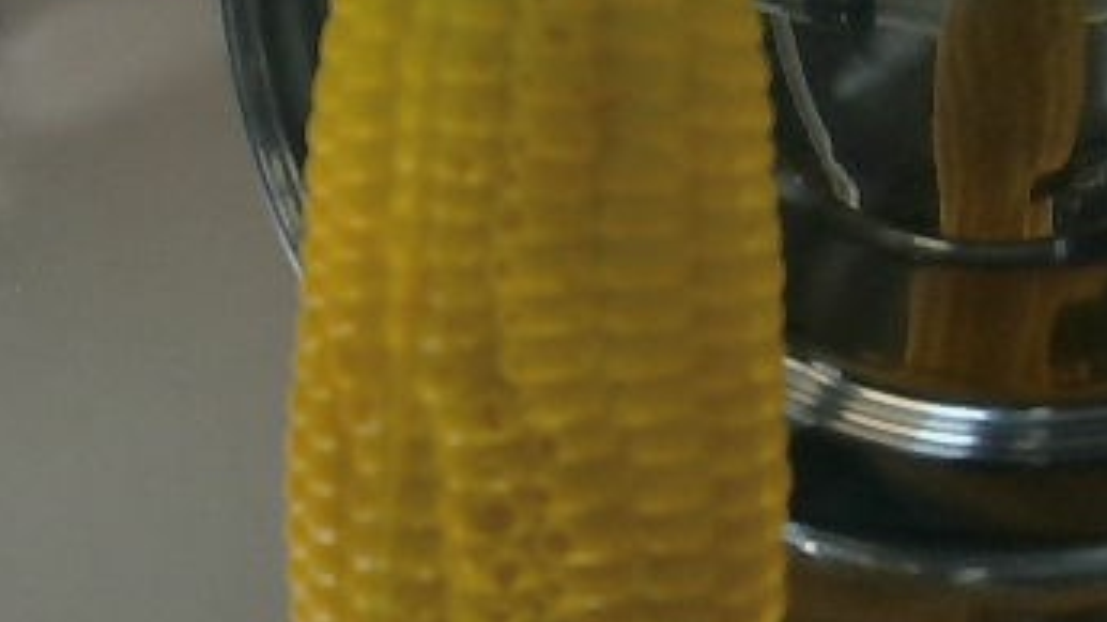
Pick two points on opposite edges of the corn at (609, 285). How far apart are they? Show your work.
True size ≈ 4.3 cm
Edges: (306, 285), (781, 285)
Size in pixels = 781 - 306 = 475 px
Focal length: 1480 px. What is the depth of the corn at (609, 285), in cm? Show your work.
Distance = focal length * true size / size in pixels = 1480 * 4.3 / 475 = 13.4 cm
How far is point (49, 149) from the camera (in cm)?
46.5
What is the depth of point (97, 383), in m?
0.471
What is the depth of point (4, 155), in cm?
47.5
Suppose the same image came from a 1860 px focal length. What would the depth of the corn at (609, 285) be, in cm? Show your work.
Distance = focal length * true size / size in pixels = 1860 * 4.3 / 475 = 16.8 cm
